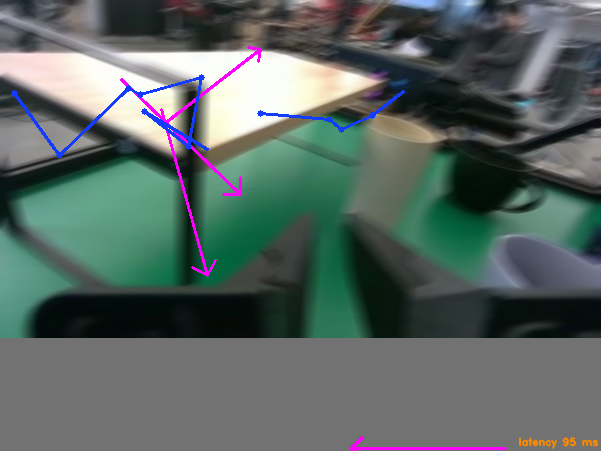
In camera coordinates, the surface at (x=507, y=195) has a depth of 42 cm.
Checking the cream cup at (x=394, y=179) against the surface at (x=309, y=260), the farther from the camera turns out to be the cream cup at (x=394, y=179).
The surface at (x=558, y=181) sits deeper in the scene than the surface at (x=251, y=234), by 30 cm.
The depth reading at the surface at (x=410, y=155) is 29 cm.
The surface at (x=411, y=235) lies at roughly 36 cm from the camera.
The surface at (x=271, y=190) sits 40 cm from the camera.
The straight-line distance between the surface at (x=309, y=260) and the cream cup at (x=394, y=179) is 25 cm.
